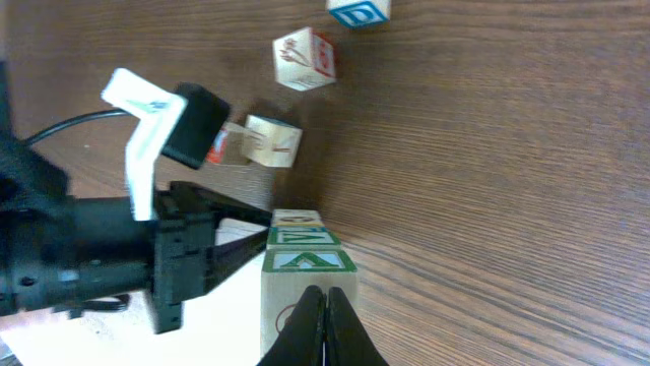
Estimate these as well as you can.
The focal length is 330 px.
Fingers up or down in cam image for the blue-marked cube at <358, 14> - up
the blue-marked cube at <358, 14> lateral side - right
the green block at <306, 263> depth - 109mm
depth to the blue-marked cube at <358, 14> - 209mm
TCP correction for the green block at <306, 263> - 5mm to the left, then 2mm up
